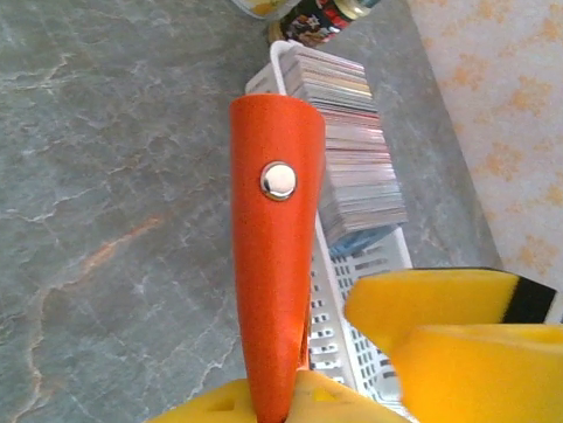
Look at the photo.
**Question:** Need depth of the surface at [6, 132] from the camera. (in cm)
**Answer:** 20.5 cm.

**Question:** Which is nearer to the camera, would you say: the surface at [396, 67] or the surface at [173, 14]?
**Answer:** The surface at [173, 14].

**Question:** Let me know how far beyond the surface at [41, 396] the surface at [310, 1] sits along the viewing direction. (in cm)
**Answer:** 17.2 cm.

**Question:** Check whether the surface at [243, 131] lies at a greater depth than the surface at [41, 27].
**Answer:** No.

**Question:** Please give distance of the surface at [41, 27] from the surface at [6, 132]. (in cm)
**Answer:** 6.6 cm.

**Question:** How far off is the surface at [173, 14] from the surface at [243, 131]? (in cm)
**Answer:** 27.2 cm.

